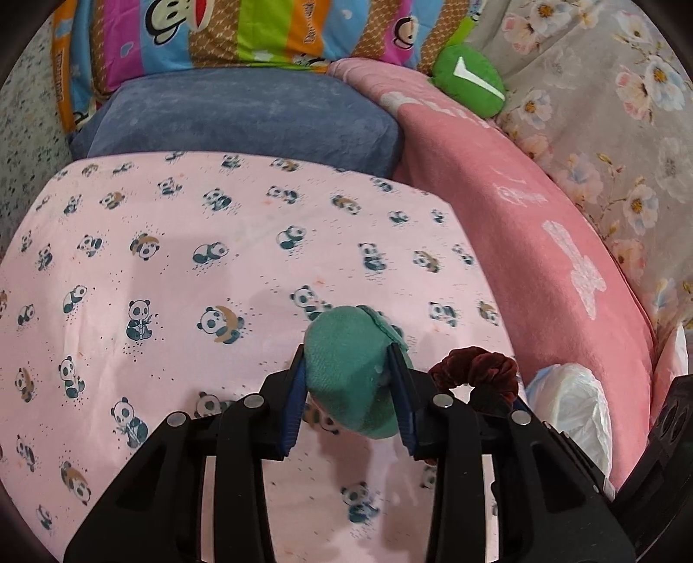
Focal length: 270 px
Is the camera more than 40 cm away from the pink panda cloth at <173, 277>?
No.
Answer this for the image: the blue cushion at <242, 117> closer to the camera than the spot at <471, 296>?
No.
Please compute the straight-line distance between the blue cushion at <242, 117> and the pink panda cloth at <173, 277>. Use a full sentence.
The straight-line distance between the blue cushion at <242, 117> and the pink panda cloth at <173, 277> is 36.2 cm.
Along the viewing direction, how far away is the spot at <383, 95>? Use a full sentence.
The spot at <383, 95> is at a depth of 59.5 cm.
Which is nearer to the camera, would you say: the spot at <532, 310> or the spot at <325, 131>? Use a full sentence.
From the camera's viewpoint, the closer of the spot at <532, 310> and the spot at <325, 131> is the spot at <532, 310>.
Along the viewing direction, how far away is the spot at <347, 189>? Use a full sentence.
Relative to the camera, the spot at <347, 189> sits at a depth of 33.1 cm.
